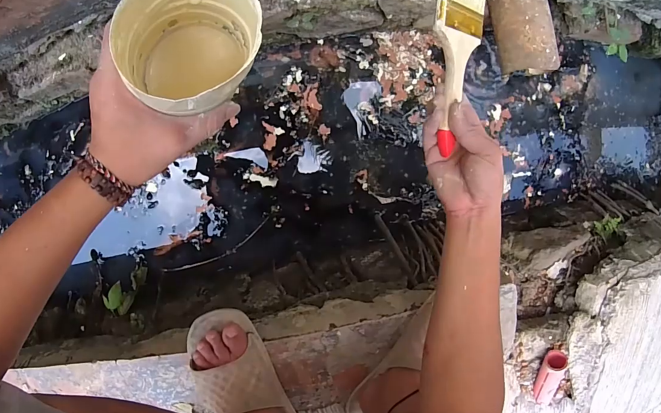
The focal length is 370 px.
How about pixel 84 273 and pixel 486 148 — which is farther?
pixel 84 273

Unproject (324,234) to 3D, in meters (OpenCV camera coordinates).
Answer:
(-0.011, 0.057, 0.746)

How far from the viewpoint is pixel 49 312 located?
629 millimetres

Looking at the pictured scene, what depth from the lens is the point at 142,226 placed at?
684 millimetres

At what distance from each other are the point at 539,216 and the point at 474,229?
53.2cm

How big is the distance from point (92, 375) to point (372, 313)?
1.484ft

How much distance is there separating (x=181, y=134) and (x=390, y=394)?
404 millimetres

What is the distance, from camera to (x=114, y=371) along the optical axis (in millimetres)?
459

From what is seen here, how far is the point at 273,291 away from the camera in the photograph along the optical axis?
63.0 centimetres

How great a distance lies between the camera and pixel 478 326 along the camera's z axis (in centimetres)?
30.7

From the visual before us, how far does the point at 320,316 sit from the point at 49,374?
1.569 ft

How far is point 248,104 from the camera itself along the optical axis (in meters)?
0.674

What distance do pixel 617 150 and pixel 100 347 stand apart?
4.214ft

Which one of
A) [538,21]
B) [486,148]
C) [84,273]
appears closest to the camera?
[486,148]

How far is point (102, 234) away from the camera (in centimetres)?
67.4

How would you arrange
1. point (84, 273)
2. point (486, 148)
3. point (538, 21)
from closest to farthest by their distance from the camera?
point (486, 148) < point (538, 21) < point (84, 273)

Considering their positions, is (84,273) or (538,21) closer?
(538,21)

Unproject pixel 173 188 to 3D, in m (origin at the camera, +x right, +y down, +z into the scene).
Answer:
(-0.302, -0.039, 0.675)

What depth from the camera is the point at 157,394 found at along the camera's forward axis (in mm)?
476

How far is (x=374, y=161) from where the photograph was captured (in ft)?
2.398

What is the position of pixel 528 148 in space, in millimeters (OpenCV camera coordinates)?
(455, -142, 764)

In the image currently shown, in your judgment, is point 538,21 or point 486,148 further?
point 538,21

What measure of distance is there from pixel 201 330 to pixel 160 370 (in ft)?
0.354
